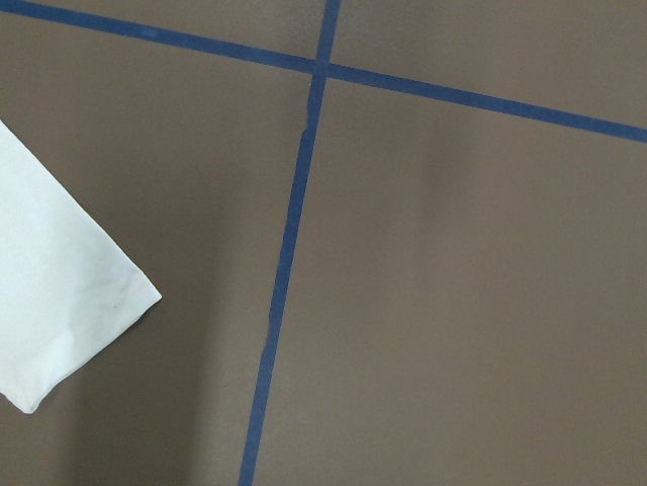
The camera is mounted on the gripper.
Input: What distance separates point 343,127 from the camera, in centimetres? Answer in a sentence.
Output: Point 343,127 lies at roughly 33.1 cm from the camera.
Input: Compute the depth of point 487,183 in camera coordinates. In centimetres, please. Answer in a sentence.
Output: The distance from the camera to point 487,183 is 33.9 cm.
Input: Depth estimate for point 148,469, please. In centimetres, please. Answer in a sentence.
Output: Relative to the camera, point 148,469 sits at a depth of 33.1 cm.
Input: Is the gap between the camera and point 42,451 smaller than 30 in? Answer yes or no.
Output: Yes.
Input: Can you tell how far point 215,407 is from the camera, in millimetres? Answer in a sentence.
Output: From the lens, point 215,407 is about 332 mm away.
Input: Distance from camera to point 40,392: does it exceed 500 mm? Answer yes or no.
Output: No.
